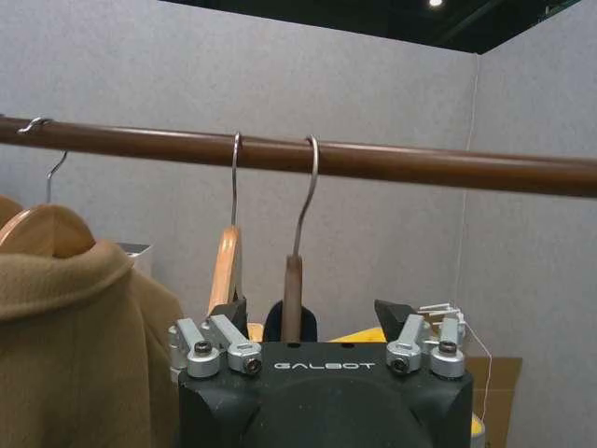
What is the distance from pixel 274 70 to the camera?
30.63 inches

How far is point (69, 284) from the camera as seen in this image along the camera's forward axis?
273mm

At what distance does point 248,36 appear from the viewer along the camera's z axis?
0.779 metres

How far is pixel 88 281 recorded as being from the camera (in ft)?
0.945

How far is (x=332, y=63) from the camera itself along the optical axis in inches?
31.24

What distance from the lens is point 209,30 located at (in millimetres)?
775
